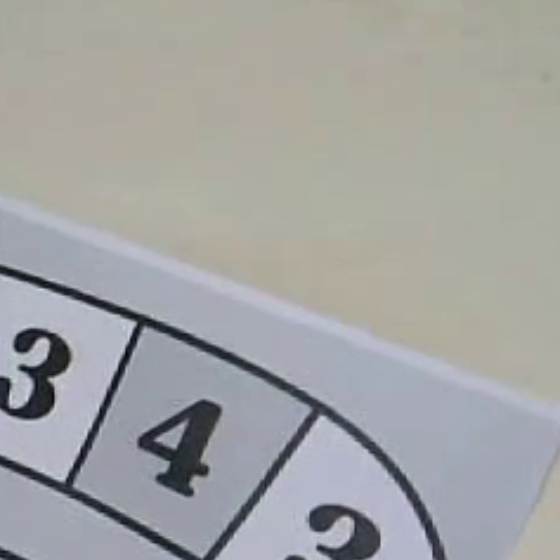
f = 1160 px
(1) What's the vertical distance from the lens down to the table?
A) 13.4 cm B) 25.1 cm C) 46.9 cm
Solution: B
